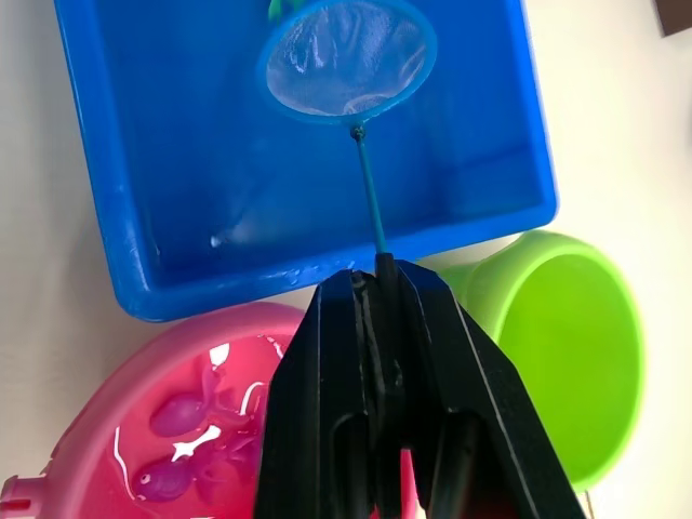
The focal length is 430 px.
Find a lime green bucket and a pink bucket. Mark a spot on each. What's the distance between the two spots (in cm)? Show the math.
Lime green bucket: pixel (563, 334), depth ~ 22.9 cm
Pink bucket: pixel (141, 391), depth ~ 14.7 cm
Offset across the image ~ 19.1 cm
Depth offset = 22.9 - 14.7 = 8.2 cm
Total distance = sqrt(offset across the image**2 + depth offset**2) = sqrt(19.1**2 + 8.2**2) = 20.8 cm
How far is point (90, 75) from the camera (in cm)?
13.2
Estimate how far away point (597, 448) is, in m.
0.198
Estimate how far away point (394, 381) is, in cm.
6.3
